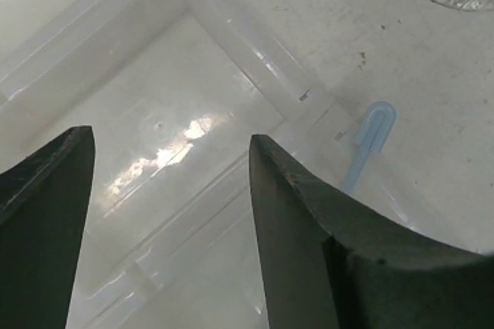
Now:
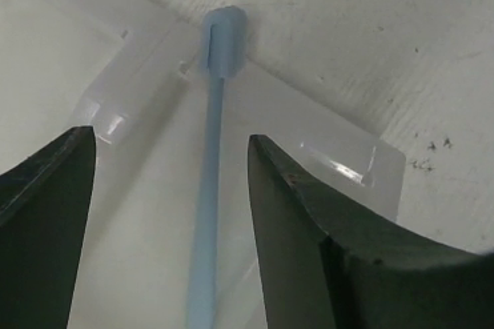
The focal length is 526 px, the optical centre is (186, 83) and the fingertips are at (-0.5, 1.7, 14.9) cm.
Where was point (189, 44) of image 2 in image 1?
[342, 121]
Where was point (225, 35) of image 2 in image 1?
[387, 122]
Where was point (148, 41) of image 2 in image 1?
[318, 108]
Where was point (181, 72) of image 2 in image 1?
[335, 139]
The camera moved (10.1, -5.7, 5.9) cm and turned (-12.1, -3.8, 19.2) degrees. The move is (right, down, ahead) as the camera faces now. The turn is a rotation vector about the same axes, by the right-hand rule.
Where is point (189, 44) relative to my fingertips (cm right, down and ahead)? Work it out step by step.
Same point in image 1: (342, 121)
Lens distortion: small
Corrected for the turn = (342, 121) rotated by (12.1, 3.8, -19.2) degrees = (368, -51)
Disparity in x = 368 - 189 = 179 px
Pixels from centre = 368 - 186 = 182 px
Depth = (focal length * move right - pixels from centre * move ahead) / disparity = (526 * 10.1 - 182 * 5.9) / 179 = (5312.6 - 1073.8) / 179 = 4238.8 / 179 = 23.7 cm
Right of the camera = (x - centre x) * depth / focal length = (189 - 186) * 23.7 / 526 = 0.1 cm
Down from the camera = (y - centre y) * depth / focal length = (44 - 83) * 23.7 / 526 = -1.8 cm
From the fingertips = (right, down, depth) - fingertips = (0.1, -1.8, 23.7) - (-0.5, 1.7, 14.9) = (0.6, -3.5, 8.8) cm
Between the fingers? no
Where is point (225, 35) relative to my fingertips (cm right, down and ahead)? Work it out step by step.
Same point in image 1: (387, 122)
Lens distortion: small
Corrected for the turn = (387, 122) rotated by (12.1, 3.8, -19.2) degrees = (415, -66)
Disparity in x = 415 - 225 = 190 px
Pixels from centre = 415 - 186 = 229 px
Depth = (focal length * move right - pixels from centre * move ahead) / disparity = (526 * 10.1 - 229 * 5.9) / 190 = (5312.6 - 1351.1) / 190 = 3961.5 / 190 = 20.9 cm
Right of the camera = (x - centre x) * depth / focal length = (225 - 186) * 20.9 / 526 = 1.5 cm
Down from the camera = (y - centre y) * depth / focal length = (35 - 83) * 20.9 / 526 = -1.9 cm
From the fingertips = (right, down, depth) - fingertips = (1.5, -1.9, 20.9) - (-0.5, 1.7, 14.9) = (2.0, -3.6, 6.0) cm
Between the fingers? no
